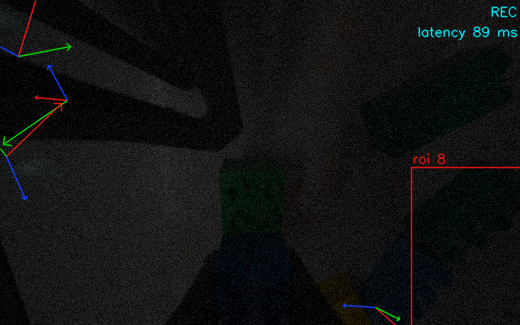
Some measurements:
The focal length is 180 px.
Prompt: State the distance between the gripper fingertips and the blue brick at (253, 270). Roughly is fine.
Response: 0.02 meters

